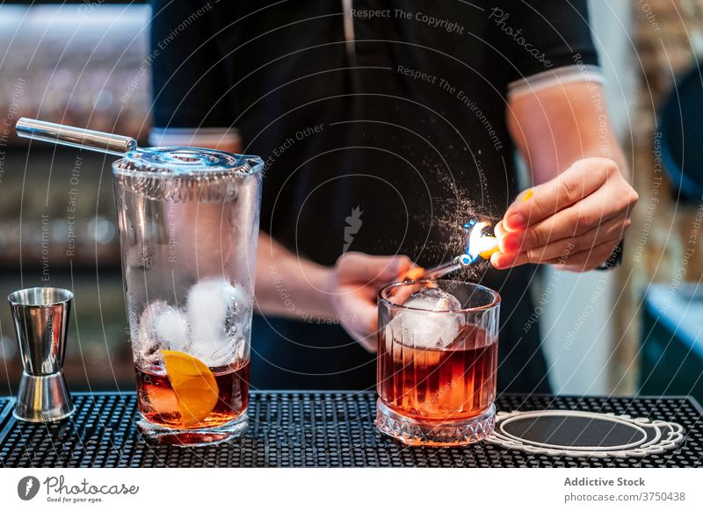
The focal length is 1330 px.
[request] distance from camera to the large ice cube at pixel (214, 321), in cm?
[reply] 87.4 centimeters.
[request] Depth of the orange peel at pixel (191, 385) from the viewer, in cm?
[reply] 86.6 centimeters.
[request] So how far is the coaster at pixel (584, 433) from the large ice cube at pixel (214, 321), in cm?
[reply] 25.9 centimeters.
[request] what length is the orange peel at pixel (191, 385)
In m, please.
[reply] 0.047 meters.
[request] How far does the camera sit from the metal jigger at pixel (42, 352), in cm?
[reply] 91.7 centimeters.
